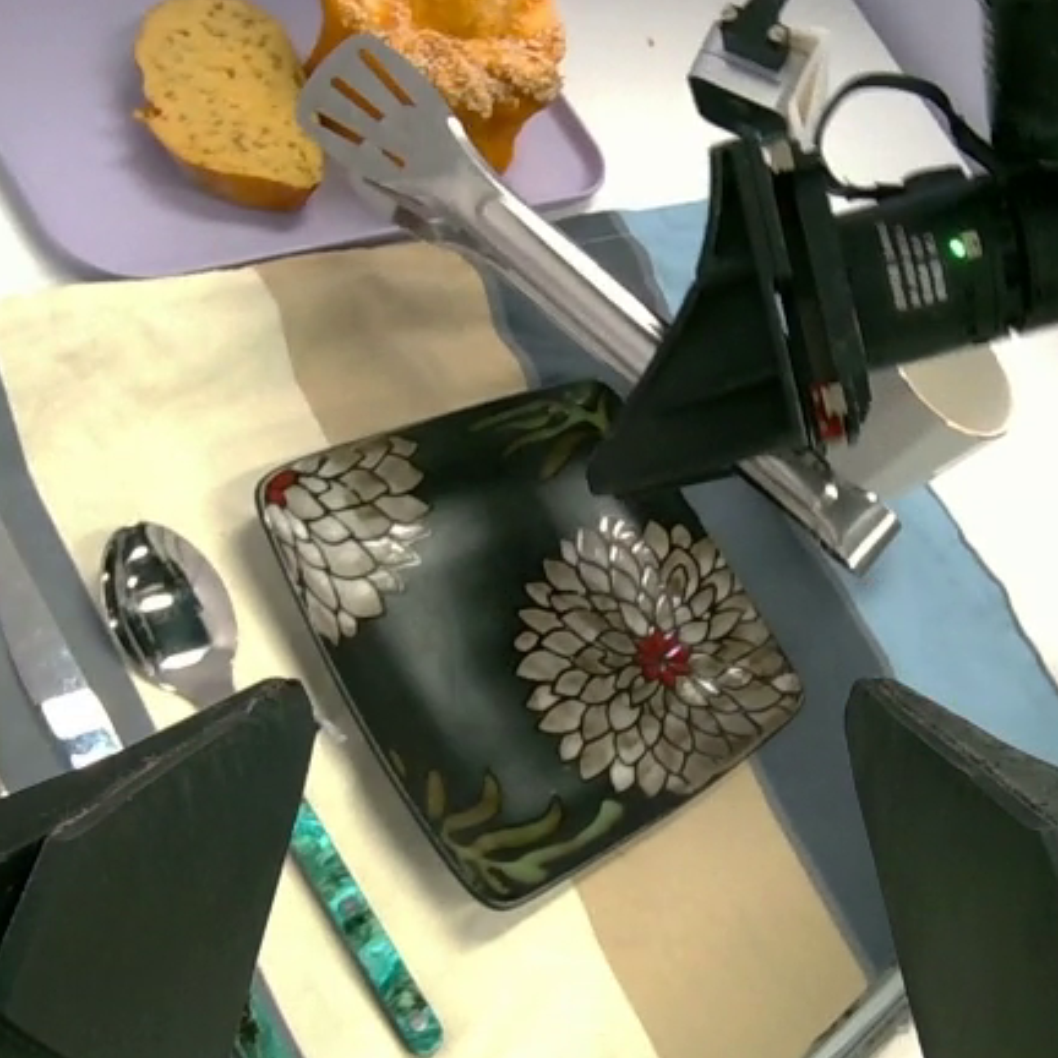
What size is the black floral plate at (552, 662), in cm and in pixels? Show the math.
Physical span ≈ 19.3 cm
Opposite edges: (410, 427), (653, 822)
Span in the image = √((653 − 410)² + (822 − 427)²) = 464 px
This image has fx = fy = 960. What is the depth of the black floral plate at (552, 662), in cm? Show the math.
Distance = focal length × physical span / span in the image = 960 × 19.3 / 464 = 39.9 cm
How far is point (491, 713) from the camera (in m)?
0.385
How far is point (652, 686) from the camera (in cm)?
42.6
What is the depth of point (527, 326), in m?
0.481
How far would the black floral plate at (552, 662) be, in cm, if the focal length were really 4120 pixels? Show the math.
Distance = focal length × physical span / span in the image = 4120 × 19.3 / 464 = 171.4 cm
